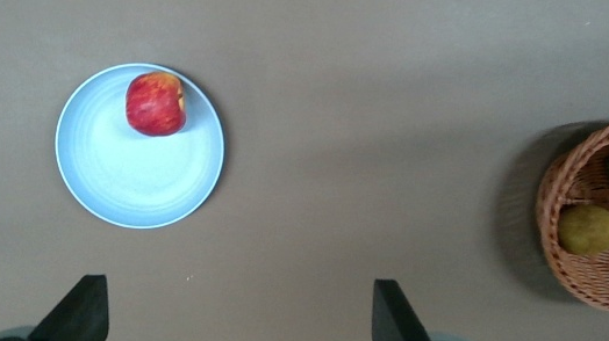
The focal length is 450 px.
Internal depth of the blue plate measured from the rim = 2 cm
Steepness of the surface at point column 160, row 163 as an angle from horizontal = 1°
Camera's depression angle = 77°
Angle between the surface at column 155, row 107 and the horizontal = 8°
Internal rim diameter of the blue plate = 19 cm
